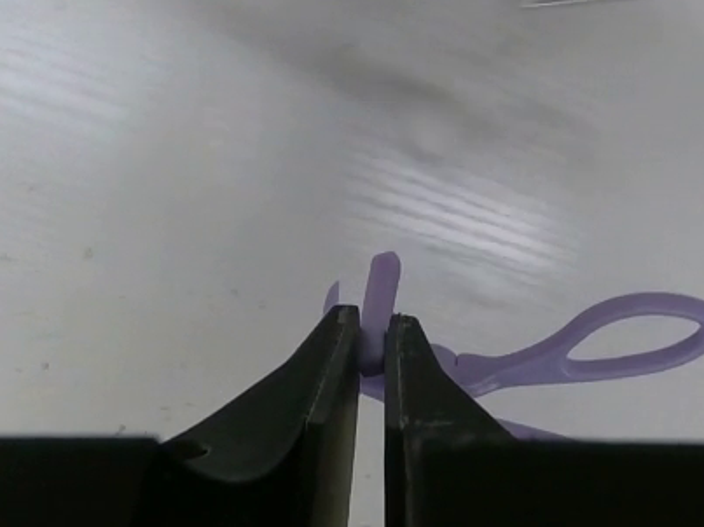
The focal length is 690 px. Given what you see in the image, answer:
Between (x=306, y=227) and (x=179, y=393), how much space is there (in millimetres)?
94

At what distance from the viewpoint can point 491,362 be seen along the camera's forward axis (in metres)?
0.292

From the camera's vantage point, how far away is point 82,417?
28.4cm

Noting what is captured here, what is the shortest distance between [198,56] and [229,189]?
4.5 centimetres

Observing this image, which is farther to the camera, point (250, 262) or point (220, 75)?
point (250, 262)

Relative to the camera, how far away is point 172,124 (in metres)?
0.213

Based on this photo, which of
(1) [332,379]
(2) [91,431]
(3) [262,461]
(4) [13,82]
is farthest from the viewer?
(2) [91,431]

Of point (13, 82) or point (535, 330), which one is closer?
point (13, 82)

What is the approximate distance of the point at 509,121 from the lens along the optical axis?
0.735ft

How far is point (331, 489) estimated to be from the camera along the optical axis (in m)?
0.084

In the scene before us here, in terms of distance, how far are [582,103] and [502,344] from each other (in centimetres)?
10.9

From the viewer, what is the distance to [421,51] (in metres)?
0.207

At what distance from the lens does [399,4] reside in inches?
7.78

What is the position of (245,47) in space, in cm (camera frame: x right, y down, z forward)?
(-3.1, -6.3, 20.1)

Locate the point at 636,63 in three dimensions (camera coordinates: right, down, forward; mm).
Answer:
(93, -65, 216)

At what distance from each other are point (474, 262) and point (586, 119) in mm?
67

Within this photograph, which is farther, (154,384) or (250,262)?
(154,384)

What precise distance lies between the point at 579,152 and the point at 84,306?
183mm

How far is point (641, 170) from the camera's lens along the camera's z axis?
241mm

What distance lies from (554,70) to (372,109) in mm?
60

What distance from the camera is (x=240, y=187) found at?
0.228m

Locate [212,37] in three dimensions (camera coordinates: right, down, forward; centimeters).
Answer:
(-4.0, -6.5, 19.8)

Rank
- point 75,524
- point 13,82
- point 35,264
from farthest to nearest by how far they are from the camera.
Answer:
point 35,264, point 13,82, point 75,524
